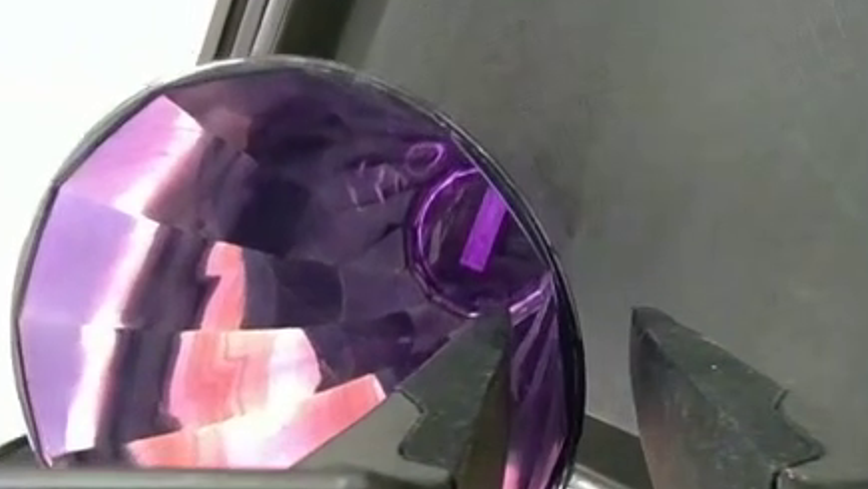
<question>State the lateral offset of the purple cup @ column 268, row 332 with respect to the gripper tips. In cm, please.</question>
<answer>6.1 cm left, roughly.</answer>
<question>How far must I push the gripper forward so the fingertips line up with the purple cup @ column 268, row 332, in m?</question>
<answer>Roughly 0.019 m ahead of the tips.</answer>
